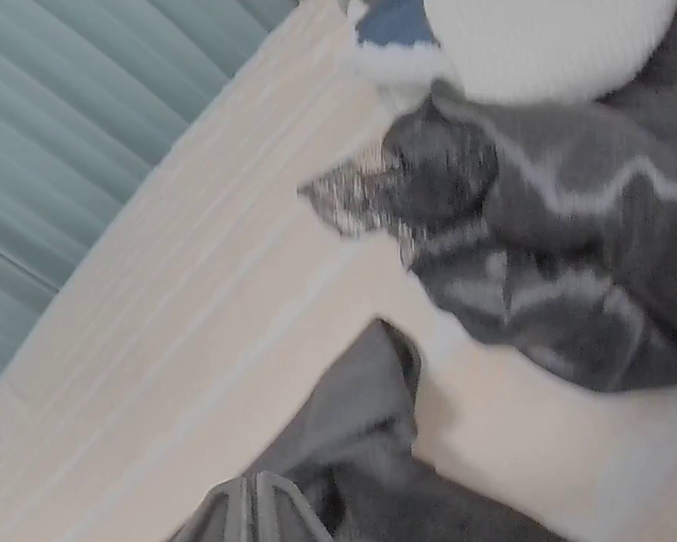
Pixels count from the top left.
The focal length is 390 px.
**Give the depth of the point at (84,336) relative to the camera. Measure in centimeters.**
44.7

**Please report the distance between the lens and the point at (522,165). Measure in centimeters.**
9.0

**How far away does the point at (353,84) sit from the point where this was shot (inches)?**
12.7

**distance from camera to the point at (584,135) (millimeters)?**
83

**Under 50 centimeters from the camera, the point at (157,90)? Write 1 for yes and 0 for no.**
0

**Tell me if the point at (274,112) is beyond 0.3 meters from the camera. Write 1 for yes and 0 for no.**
1

